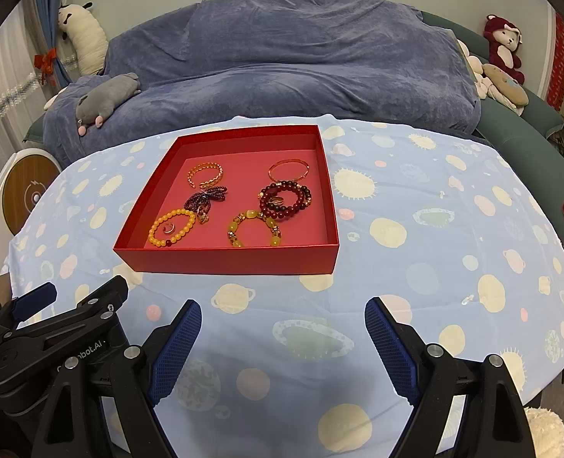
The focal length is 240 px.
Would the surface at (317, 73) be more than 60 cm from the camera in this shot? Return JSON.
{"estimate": true}
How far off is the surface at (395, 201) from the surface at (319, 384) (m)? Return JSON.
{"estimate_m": 0.248}
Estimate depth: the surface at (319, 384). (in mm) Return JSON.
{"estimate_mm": 169}
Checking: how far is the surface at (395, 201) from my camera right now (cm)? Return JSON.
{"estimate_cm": 29.9}
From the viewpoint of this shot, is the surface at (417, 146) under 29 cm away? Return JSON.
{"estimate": false}
